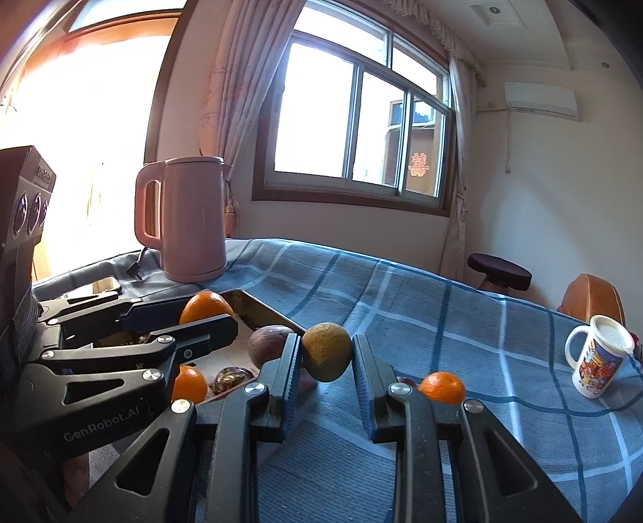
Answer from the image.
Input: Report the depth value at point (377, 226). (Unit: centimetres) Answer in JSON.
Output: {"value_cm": 164}
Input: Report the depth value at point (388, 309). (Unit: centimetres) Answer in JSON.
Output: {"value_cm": 35}
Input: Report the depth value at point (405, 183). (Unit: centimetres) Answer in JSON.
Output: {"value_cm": 173}
